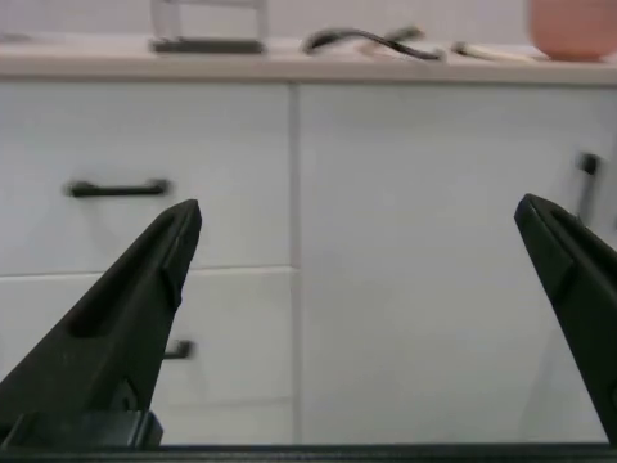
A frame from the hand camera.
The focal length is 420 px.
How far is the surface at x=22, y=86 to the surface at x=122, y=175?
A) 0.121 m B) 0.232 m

A)

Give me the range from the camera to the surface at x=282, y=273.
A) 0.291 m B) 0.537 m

B)

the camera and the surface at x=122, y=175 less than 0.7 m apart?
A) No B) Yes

B)

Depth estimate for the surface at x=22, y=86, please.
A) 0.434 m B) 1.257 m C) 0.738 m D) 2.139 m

A)

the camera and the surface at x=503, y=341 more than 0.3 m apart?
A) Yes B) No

A)

